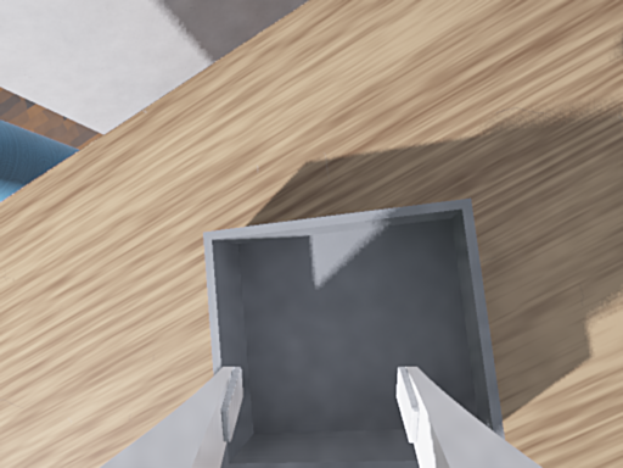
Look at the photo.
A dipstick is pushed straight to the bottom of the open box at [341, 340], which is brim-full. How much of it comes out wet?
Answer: about 4 centimeters
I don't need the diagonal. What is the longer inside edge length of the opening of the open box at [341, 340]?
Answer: about 13 centimeters
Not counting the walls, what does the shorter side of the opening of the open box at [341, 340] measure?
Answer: about 11 centimeters
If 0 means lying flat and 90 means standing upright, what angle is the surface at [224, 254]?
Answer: about 90°
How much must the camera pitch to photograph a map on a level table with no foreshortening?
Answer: about 12°
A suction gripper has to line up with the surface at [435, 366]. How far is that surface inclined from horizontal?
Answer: about 0°
